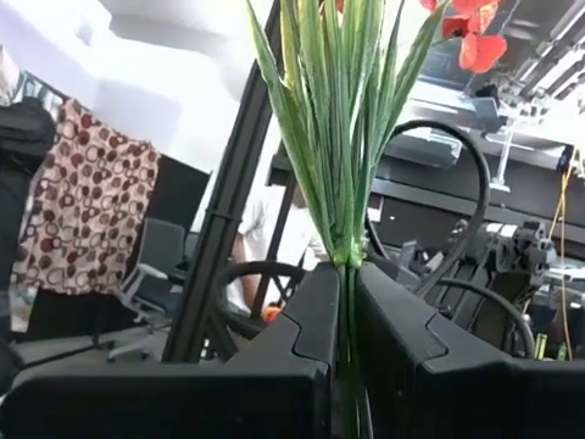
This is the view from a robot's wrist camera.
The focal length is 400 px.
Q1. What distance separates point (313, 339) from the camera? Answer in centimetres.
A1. ~6.5 centimetres

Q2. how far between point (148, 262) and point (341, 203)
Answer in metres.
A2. ~3.884 metres

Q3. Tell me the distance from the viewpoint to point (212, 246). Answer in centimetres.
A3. ~48.1 centimetres

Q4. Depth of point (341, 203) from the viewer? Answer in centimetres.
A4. ~11.7 centimetres

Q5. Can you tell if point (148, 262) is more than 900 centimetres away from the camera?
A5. nope

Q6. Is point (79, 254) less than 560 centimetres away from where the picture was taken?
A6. yep

